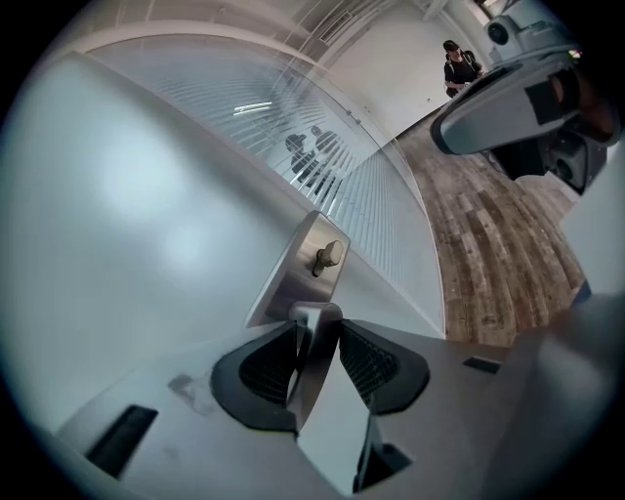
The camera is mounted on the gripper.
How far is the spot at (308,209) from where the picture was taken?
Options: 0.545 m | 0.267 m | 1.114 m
0.267 m
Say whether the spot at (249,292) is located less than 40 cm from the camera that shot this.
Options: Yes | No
Yes
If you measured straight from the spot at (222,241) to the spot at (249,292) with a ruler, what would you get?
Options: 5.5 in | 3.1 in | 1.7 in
3.1 in
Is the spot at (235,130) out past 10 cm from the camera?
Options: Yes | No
Yes
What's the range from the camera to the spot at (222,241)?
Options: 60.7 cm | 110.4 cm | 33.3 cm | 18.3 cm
18.3 cm
